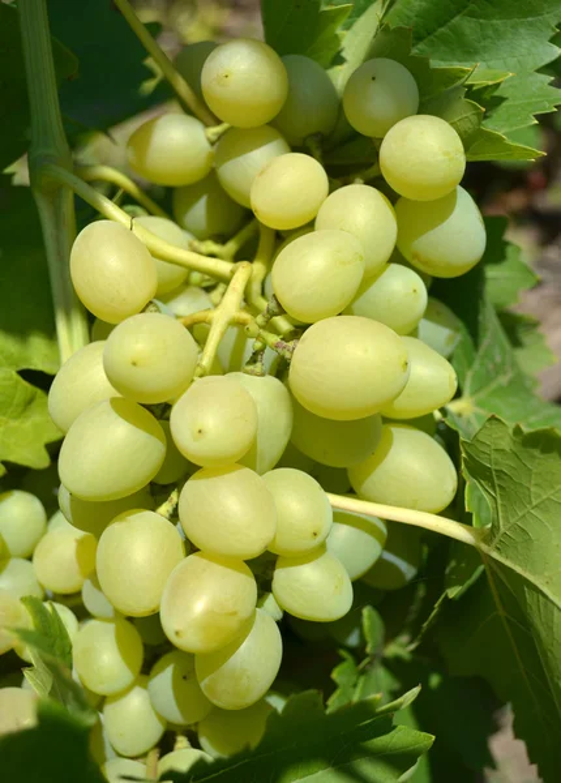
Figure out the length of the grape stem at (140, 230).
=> 4.9 cm
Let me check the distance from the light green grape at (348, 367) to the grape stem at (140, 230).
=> 6.3 cm
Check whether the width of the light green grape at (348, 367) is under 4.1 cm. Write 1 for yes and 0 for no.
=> 1
